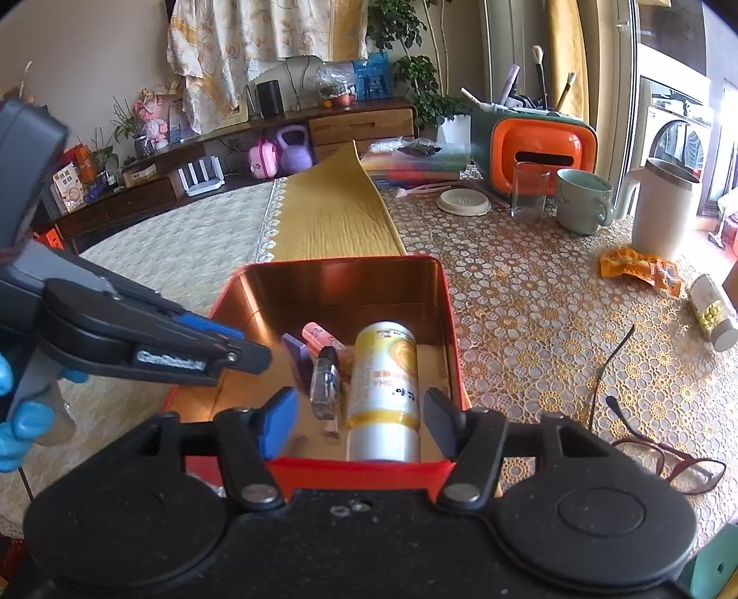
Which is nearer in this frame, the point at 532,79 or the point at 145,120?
the point at 532,79

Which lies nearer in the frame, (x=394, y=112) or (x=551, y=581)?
(x=551, y=581)

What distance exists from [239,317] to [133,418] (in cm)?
14.4

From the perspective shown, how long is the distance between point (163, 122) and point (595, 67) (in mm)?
2349

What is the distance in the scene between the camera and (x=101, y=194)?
1.70m

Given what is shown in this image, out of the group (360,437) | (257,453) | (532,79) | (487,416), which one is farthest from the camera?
(532,79)

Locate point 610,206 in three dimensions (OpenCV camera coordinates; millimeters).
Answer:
(316, -138, 338)

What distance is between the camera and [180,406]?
0.20 metres

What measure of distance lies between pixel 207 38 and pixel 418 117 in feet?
4.11

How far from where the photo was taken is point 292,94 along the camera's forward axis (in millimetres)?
1655

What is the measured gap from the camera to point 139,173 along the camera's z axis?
161.1 centimetres

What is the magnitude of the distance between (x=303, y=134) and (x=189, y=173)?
75.4cm

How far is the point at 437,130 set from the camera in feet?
4.81

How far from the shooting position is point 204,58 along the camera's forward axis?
1346 mm

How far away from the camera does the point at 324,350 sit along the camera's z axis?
243 millimetres

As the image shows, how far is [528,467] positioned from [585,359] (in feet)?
0.40

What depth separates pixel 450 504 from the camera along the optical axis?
53mm

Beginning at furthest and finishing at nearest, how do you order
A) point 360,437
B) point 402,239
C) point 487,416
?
point 402,239, point 360,437, point 487,416

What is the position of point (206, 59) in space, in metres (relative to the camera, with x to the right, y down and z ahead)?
(-0.857, -1.404, 1.349)

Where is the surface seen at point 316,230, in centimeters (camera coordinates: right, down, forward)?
(-6.5, -12.0, 47.4)

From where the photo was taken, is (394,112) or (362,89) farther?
(362,89)

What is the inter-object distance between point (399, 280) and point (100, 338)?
0.802ft

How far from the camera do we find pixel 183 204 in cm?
171.1
